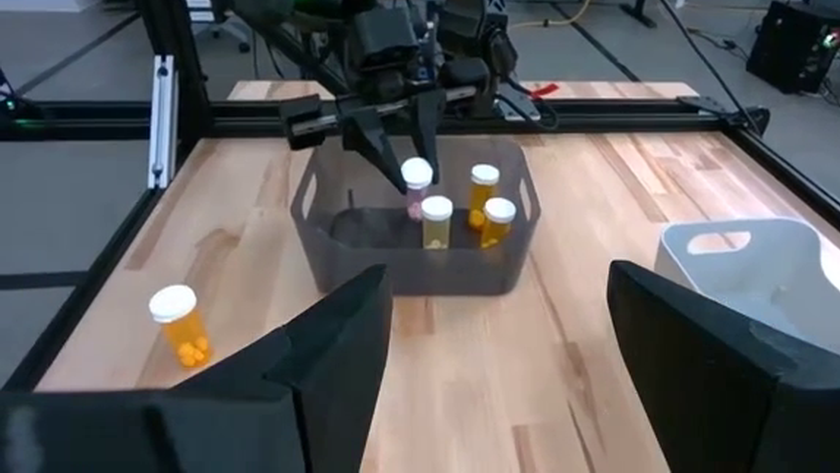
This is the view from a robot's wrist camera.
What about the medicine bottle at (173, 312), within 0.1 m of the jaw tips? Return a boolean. false
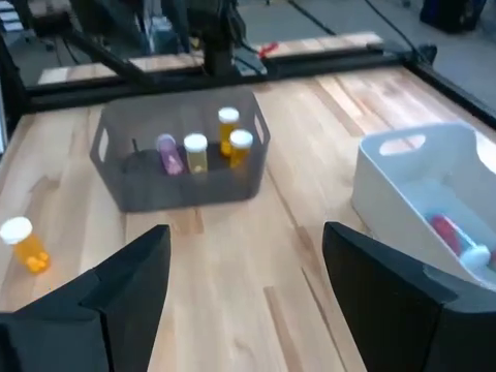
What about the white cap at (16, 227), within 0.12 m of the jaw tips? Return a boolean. false
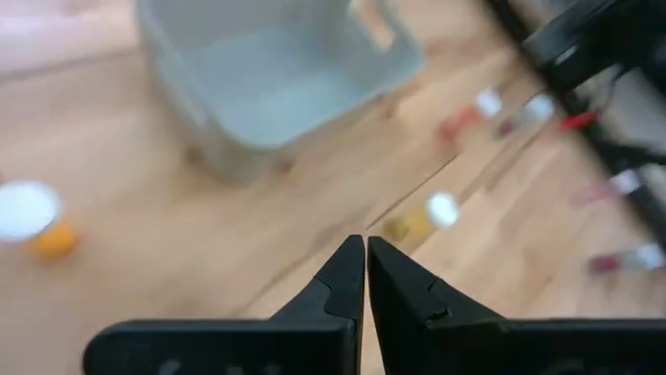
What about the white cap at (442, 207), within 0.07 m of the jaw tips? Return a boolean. false
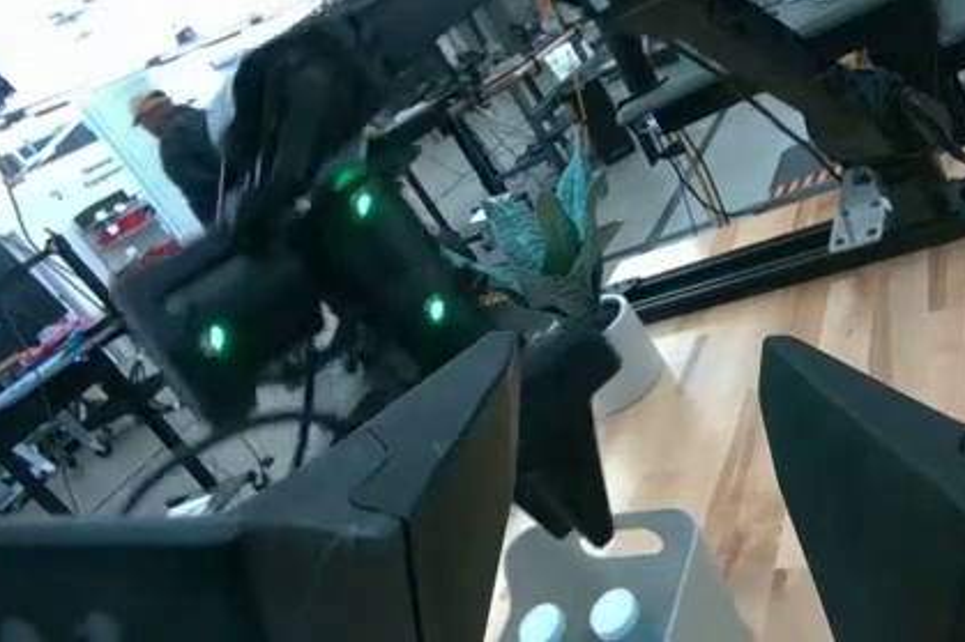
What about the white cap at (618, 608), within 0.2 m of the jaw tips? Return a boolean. false
